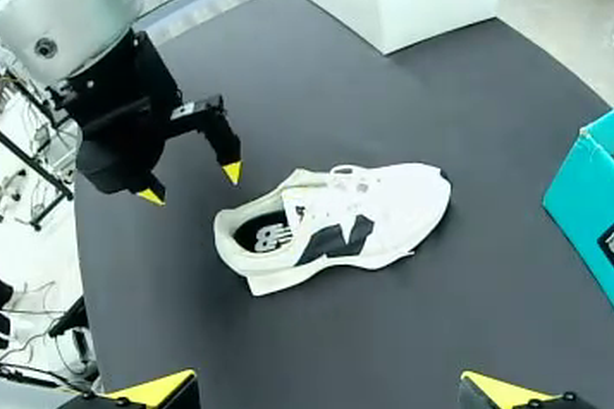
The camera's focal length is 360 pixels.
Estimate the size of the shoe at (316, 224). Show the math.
Real size ~ 28.6 cm
Edges: (217, 247), (452, 193)
Size in pixels = sqrt((452 - 217)**2 + (247 - 193)**2) = 241 px
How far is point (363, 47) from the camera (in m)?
0.626
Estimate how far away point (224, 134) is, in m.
0.301
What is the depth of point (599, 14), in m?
1.736
